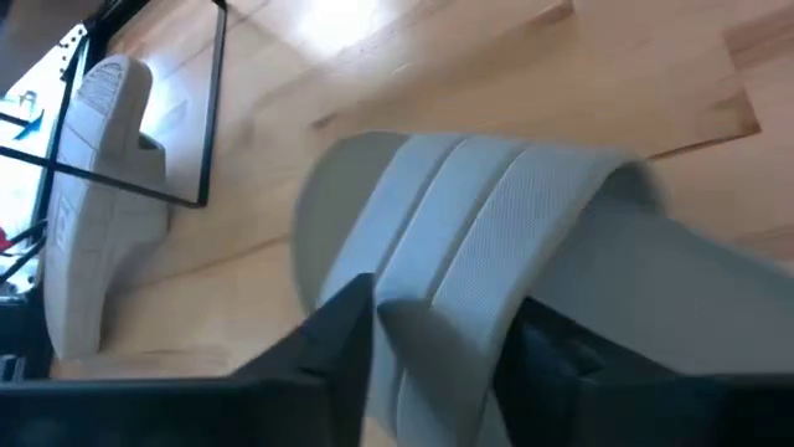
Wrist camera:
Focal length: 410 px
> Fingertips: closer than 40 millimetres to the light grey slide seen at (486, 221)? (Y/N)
Y
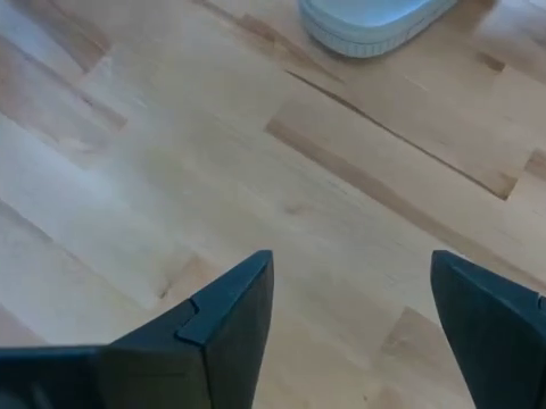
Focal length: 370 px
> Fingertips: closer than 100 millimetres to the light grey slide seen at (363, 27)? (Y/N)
N
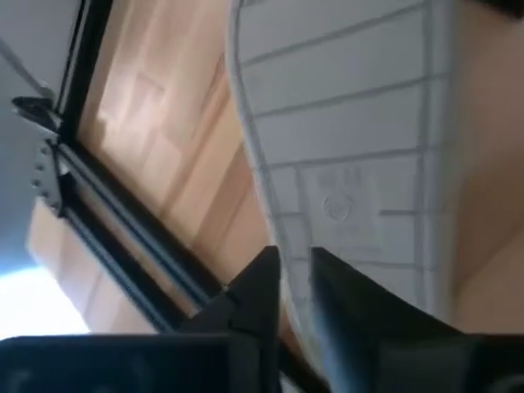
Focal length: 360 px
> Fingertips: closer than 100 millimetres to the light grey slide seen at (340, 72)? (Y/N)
Y
